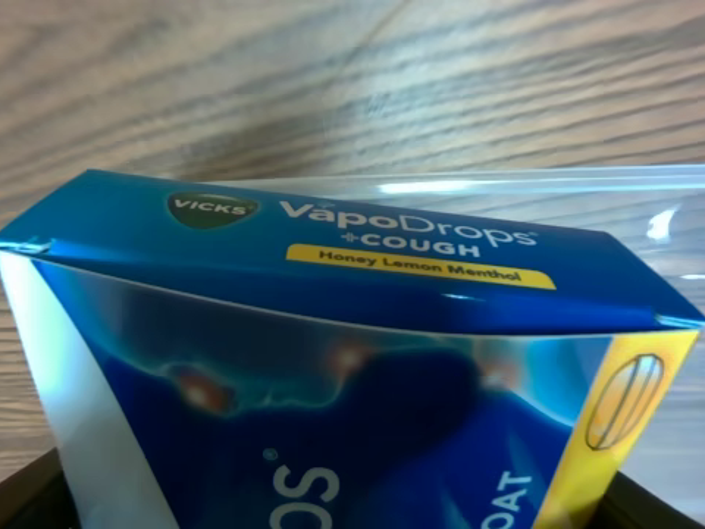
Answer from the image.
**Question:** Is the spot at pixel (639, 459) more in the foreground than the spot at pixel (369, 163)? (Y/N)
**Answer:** N

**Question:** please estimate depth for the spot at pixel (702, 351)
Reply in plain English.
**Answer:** I'd say 24.7cm.

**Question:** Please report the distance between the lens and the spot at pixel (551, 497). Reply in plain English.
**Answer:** The spot at pixel (551, 497) sits about 6.2cm away.

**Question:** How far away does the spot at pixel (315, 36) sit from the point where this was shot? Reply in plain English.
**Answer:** It's roughly 20.2cm from the lens.

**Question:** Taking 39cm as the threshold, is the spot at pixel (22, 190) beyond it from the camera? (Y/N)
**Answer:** N

